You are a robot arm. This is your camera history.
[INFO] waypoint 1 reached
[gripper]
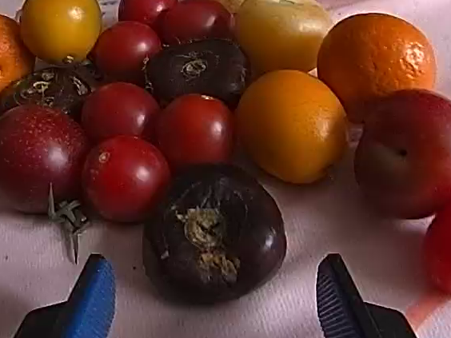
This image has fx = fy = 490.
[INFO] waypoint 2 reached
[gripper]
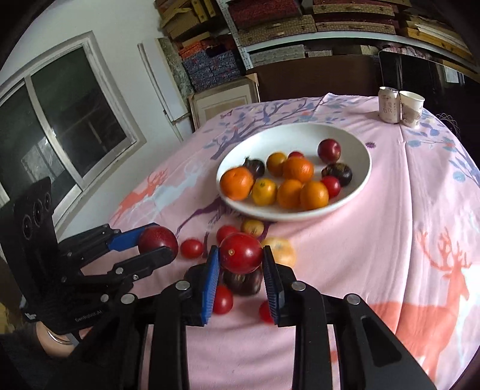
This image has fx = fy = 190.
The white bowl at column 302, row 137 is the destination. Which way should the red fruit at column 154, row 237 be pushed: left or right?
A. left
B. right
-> B.
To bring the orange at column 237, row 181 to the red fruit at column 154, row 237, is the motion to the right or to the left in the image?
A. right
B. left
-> B.
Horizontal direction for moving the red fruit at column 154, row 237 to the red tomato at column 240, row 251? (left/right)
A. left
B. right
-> B.
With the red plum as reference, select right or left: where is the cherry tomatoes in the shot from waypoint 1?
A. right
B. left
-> B.
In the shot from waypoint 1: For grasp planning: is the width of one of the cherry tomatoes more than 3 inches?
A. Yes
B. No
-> B.
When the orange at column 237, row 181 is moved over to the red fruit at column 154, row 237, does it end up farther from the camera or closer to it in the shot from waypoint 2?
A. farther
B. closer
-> B.
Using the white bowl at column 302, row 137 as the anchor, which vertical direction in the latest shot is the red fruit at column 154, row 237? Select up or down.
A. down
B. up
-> A.
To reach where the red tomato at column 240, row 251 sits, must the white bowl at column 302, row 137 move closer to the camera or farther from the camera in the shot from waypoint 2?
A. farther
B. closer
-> B.
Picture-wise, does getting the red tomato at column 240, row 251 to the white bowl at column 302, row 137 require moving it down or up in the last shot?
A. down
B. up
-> B.
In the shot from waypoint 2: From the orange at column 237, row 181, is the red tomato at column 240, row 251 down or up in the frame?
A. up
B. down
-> B.
